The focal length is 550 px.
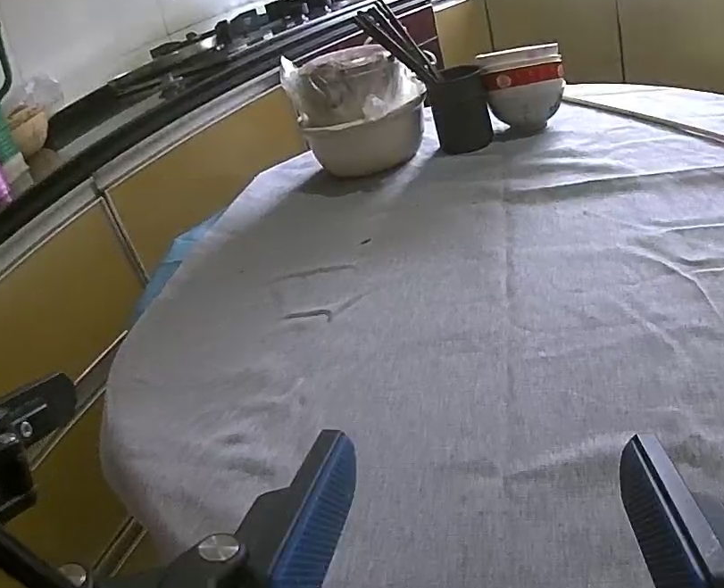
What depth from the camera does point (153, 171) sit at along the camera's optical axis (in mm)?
777

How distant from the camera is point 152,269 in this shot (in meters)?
0.798

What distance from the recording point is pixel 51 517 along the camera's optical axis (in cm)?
66.3

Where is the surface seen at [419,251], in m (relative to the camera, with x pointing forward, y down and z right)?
(0.529, -0.041, 0.055)

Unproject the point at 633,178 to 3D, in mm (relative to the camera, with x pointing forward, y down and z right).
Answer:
(523, -126, 284)

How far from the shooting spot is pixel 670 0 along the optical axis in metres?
1.247

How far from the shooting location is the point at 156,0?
1278 mm

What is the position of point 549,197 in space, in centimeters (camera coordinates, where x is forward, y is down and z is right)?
(54.0, -10.1, 19.2)

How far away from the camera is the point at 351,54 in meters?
0.677

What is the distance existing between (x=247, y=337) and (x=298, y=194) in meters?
0.300

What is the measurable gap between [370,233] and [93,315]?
0.431 metres

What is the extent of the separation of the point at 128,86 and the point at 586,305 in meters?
0.819

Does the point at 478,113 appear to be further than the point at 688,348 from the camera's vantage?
Yes

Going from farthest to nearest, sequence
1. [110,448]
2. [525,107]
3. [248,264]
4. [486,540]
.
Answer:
[525,107] → [248,264] → [110,448] → [486,540]

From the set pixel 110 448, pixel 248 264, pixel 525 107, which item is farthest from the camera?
pixel 525 107

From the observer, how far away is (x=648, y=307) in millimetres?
369

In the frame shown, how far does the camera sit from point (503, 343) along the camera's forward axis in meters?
0.389

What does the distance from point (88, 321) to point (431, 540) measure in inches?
24.48

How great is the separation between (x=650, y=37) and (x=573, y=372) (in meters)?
1.474

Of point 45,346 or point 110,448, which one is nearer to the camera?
point 110,448

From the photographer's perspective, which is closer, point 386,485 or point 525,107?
point 386,485

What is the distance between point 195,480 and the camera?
368 mm

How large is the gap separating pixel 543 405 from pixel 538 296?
0.376 ft
